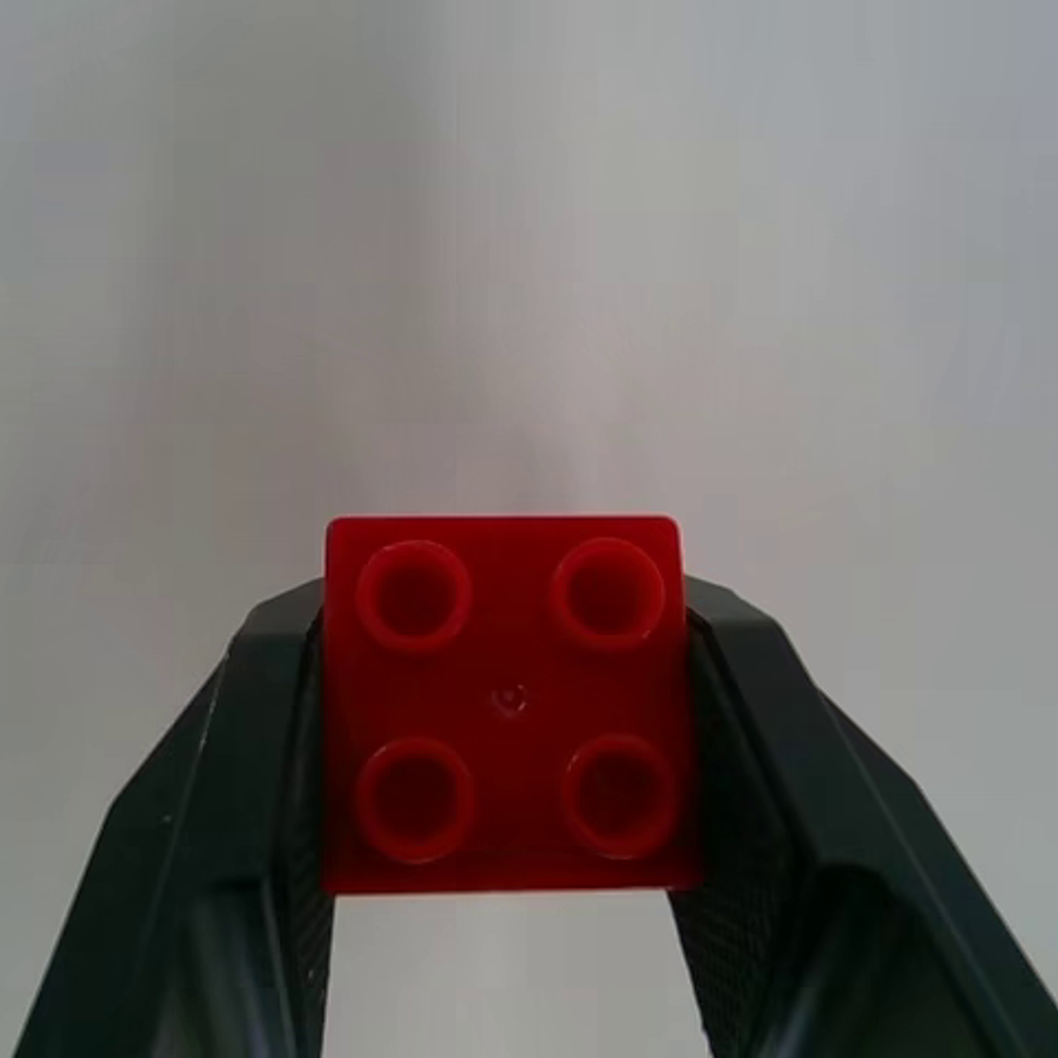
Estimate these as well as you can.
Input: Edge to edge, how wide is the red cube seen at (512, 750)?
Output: Around 3.1 centimeters, I'd say.
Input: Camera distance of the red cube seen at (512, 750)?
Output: 7.3 centimeters, roughly.
